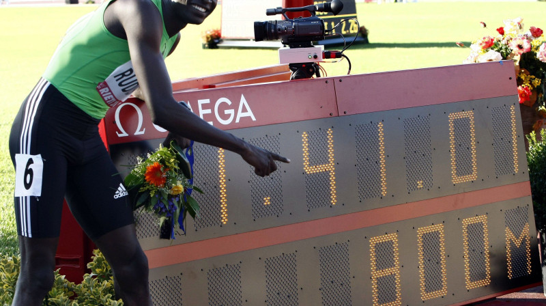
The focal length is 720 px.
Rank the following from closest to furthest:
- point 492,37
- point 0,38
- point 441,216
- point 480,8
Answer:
point 441,216 < point 492,37 < point 0,38 < point 480,8

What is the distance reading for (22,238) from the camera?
120 inches

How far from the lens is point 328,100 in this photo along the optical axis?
404cm

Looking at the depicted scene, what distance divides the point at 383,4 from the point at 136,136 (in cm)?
5401

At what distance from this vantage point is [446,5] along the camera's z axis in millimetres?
49438

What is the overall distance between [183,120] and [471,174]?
7.04ft

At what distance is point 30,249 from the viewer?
3.02 meters

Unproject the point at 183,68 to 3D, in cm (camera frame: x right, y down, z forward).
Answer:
(-229, -217, 1856)

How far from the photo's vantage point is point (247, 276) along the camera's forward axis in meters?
3.86

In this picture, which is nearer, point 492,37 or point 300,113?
point 300,113

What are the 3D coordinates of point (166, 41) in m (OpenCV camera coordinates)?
(-0.46, -0.49, 3.15)

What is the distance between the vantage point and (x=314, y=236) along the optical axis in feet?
13.1

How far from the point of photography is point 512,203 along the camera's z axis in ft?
14.9

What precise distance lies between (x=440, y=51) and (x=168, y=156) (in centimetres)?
1882

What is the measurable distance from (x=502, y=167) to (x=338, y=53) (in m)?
1.37

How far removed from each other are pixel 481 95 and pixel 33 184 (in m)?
2.74

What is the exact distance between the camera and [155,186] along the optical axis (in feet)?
11.1

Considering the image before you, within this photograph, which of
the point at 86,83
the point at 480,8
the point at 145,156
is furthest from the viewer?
the point at 480,8

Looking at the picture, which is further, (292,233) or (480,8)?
(480,8)

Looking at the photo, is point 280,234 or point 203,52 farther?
point 203,52

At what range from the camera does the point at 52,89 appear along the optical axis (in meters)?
3.07

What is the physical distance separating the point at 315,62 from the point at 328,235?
1349mm

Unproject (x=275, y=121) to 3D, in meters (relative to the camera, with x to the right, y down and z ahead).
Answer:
(0.01, -0.17, 3.91)
